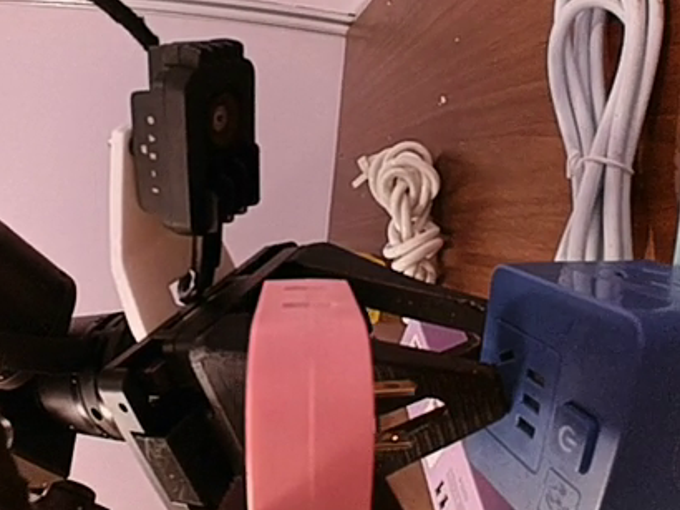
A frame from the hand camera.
> Can you tell me whether the pink plug at [302, 439] or the spot at [170, 153] is closer to the camera?
The pink plug at [302, 439] is closer to the camera.
> What depth would a depth sensor at the camera report for the spot at [350, 72]?
Looks like 726 millimetres.
> From the camera's viewpoint, is the spot at [130, 241] closer in than the spot at [307, 369]?
No
> Need depth of the spot at [238, 9] from the camera.
Roughly 766 millimetres from the viewpoint.
